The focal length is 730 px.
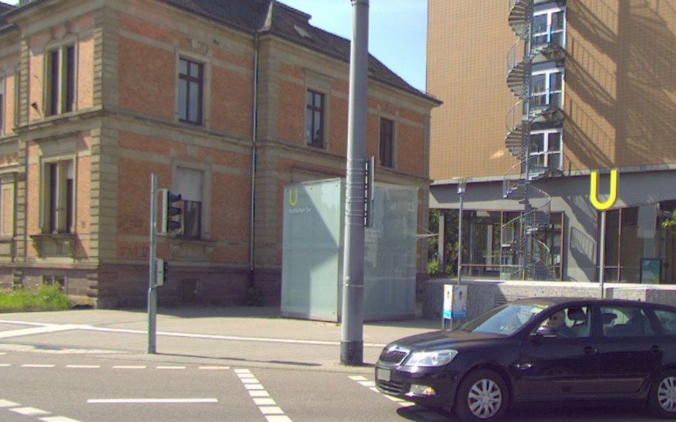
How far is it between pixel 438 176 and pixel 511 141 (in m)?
7.19

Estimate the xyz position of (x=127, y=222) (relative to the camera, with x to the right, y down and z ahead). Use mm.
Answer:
(-7412, 426, 26325)

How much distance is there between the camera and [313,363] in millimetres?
13400

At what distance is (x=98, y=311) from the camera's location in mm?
24361

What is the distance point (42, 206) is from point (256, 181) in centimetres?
820

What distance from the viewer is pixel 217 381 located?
11.0 m

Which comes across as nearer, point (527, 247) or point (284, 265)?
point (284, 265)

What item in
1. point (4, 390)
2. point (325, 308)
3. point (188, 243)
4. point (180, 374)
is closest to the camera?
point (4, 390)

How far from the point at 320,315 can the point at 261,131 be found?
10958 millimetres

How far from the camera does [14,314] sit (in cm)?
2273

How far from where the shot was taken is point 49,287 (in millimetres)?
25834

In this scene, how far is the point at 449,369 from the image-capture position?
764cm

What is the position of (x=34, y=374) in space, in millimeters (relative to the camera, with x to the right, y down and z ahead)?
(-4672, 2441, 11360)

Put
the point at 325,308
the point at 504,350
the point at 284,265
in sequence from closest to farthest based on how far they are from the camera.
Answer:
the point at 504,350, the point at 325,308, the point at 284,265

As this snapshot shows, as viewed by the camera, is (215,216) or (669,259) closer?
(215,216)

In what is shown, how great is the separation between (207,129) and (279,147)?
3.19 meters

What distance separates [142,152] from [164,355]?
45.5 feet

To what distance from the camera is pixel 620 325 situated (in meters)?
9.55

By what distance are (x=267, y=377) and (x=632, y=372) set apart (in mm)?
5840

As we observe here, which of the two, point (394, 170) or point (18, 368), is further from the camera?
point (394, 170)

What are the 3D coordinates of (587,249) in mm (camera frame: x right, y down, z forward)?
(14964, 2221, 42651)

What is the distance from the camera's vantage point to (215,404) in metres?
8.78

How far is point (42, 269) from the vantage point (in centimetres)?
2789
